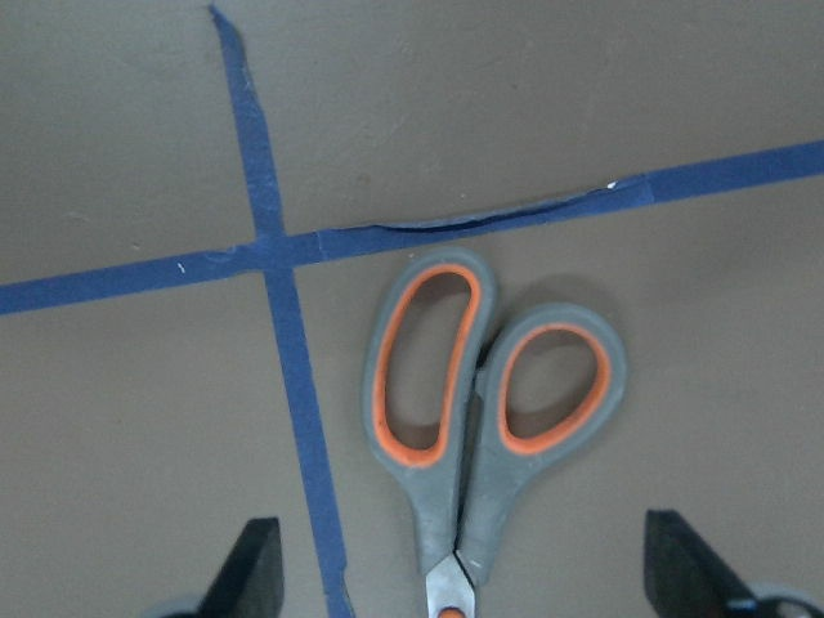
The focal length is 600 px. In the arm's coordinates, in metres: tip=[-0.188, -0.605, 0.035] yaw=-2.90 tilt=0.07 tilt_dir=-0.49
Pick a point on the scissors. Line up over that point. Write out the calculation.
Scissors: pixel (484, 425)
Going straight down, the gripper lands at: (458, 488)
Gap right in the image: about 0.009 m
Gap up in the image: about 0.020 m
Image right, in the arm's axes = (cos(yaw), sin(yaw)) = (cos(-2.90), sin(-2.90)) = (-0.971, -0.239)
Image up, in the arm's axes = (-sin(yaw), cos(yaw)) = (0.239, -0.971)
Move = gap right * image right + gap up * image up = 0.009 * (-0.971, -0.239) + 0.020 * (0.239, -0.971) = (-0.004, -0.022) m
Goal = tip + move = (-0.188, -0.605) + (-0.004, -0.022) = (-0.192, -0.627) m
Distance to move = sqrt((-0.004)^2 + (-0.022)^2) = 0.022 m
Lined up to begin with (within 0.02 m)? 0.022 >= 0.02, so no
